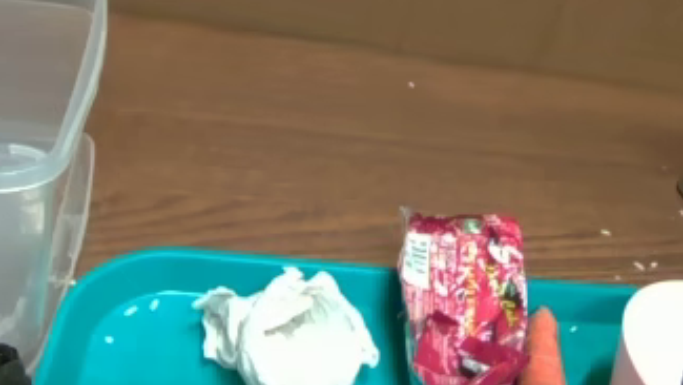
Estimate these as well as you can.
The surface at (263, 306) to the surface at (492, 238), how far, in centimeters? Straight line: 13.2 cm.
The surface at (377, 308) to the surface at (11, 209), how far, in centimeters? Straight line: 18.6 cm.
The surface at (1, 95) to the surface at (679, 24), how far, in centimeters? Straight line: 61.0 cm.
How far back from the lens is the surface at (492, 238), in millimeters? Maybe 356 mm.
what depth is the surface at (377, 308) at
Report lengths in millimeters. Approximately 351 mm.
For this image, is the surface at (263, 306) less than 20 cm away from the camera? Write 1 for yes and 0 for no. 0
